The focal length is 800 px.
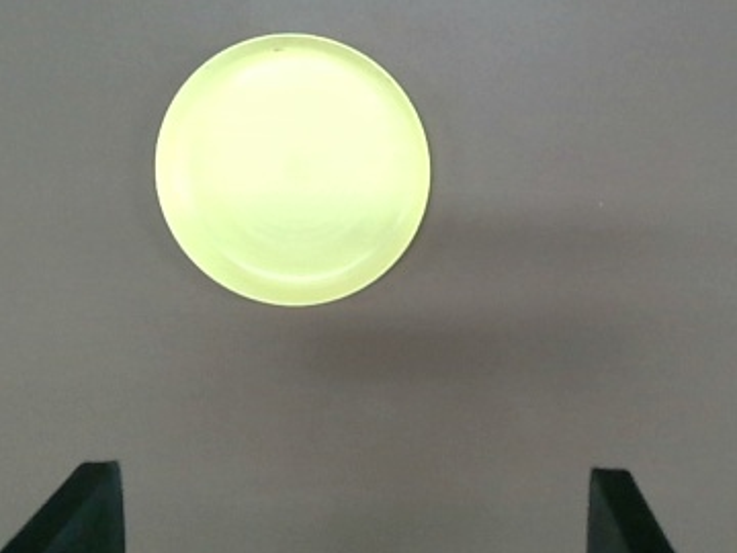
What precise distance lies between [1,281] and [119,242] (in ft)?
0.298

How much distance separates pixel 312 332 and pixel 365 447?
0.095 meters

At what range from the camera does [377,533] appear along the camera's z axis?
612 millimetres

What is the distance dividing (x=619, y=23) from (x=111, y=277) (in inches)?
15.73

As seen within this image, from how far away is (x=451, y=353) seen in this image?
0.580 meters

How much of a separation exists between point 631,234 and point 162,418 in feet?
1.197

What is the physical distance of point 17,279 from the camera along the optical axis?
582 mm

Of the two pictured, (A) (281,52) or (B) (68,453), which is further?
(B) (68,453)

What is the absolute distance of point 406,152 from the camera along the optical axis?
544 millimetres

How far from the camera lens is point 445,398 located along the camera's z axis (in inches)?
23.12

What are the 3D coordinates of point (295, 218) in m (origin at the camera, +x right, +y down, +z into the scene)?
(-0.050, -0.042, 0.560)

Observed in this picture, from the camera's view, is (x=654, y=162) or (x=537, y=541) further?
(x=537, y=541)

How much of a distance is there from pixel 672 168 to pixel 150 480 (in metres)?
0.442

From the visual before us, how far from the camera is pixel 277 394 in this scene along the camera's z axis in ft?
1.944

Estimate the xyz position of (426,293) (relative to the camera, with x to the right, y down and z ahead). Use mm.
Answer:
(42, 12, 571)

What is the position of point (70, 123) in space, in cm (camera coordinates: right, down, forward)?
(-20.7, -10.7, 55.6)

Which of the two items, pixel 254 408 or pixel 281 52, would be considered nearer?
pixel 281 52

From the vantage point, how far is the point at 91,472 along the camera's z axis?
155 mm

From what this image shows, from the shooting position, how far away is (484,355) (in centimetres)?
57.9

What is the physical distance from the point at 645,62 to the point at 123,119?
36.5 cm

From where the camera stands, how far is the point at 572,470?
23.38 inches
